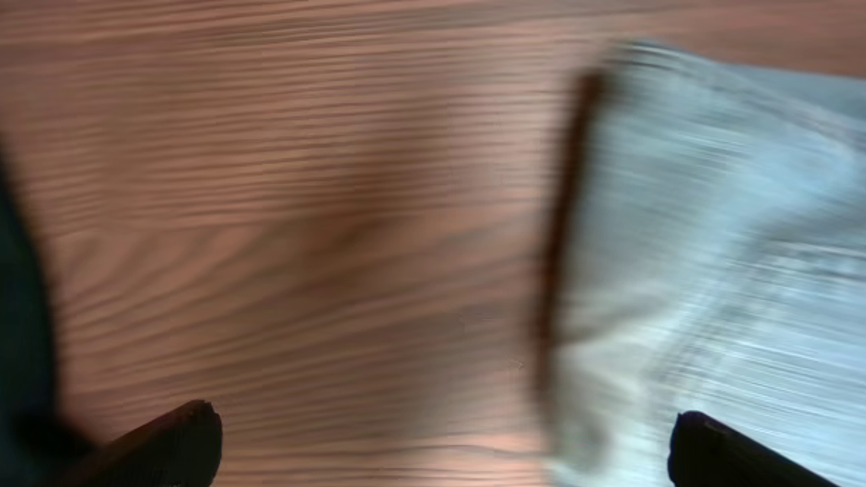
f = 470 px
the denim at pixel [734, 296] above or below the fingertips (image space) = Above.
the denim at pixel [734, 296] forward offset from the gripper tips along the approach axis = 13.3 cm.
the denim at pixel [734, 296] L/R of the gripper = Right.
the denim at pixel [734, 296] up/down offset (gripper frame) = Down: 4.7 cm.
